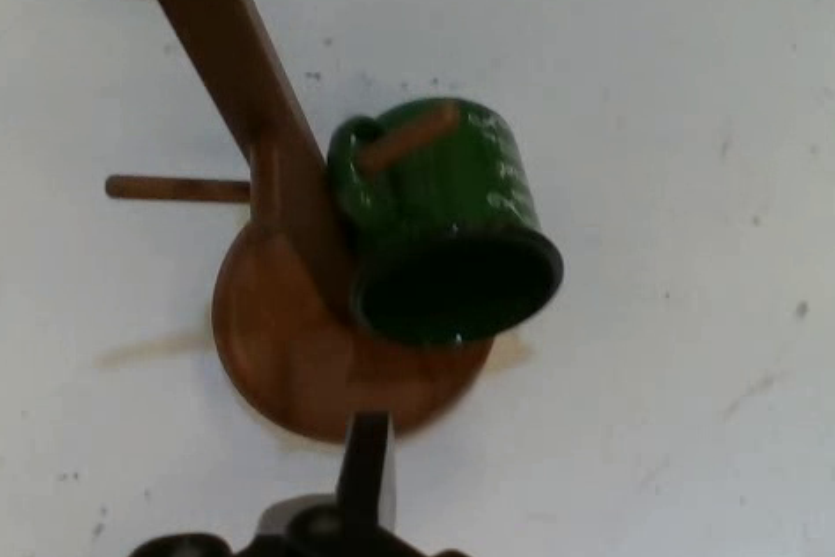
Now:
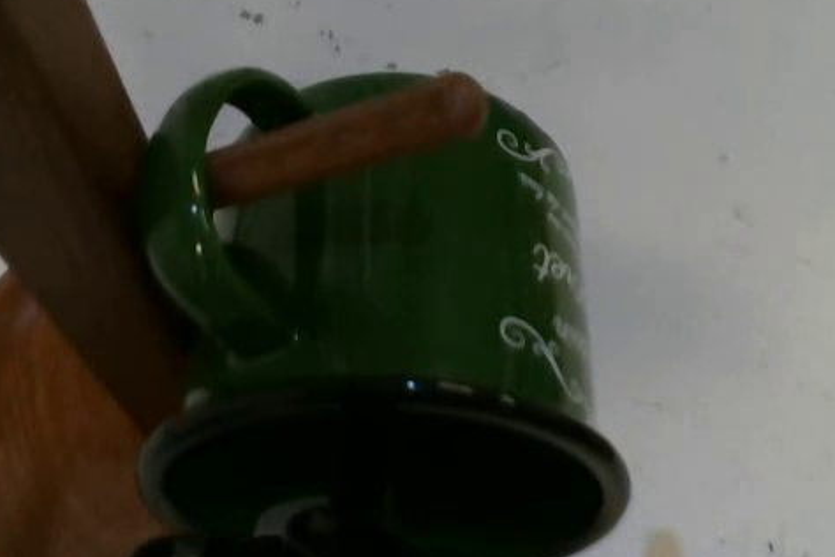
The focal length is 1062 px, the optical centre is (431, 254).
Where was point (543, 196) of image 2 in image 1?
[496, 140]
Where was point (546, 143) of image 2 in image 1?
[493, 114]
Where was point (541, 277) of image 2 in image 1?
[502, 175]
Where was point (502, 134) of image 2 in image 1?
[471, 116]
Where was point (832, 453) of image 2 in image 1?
[693, 243]
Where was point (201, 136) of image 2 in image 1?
[348, 151]
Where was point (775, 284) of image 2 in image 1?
[649, 160]
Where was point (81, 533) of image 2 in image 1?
[308, 369]
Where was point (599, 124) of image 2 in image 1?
[534, 91]
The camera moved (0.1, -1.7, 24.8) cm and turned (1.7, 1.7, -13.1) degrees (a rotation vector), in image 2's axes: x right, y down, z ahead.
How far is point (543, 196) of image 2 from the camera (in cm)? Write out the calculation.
In image 1: (496, 140)
Lens distortion: small
Without the rotation = (496, 140) rotated by (-1.7, -1.7, 13.1) degrees = (485, 186)
Disparity in x = 485 − 543 = -58 px
Pixels from centre = 485 − 431 = 54 px
Depth = (focal length × move right − pixels from centre × move ahead) / disparity = (1062 × 0.1 − 54 × 24.8) / (-58) = (106.2 − 1339.2) / (-58) = -1233 / (-58) = 21.3 cm
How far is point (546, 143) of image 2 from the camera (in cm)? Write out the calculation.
In image 1: (493, 114)
Lens distortion: small
Without the rotation = (493, 114) rotated by (-1.7, -1.7, 13.1) degrees = (488, 160)
Disparity in x = 488 − 546 = -58 px
Pixels from centre = 488 − 431 = 57 px
Depth = (focal length × move right − pixels from centre × move ahead) / disparity = (1062 × 0.1 − 57 × 24.8) / (-58) = (106.2 − 1413.6) / (-58) = -1307.4 / (-58) = 22.5 cm
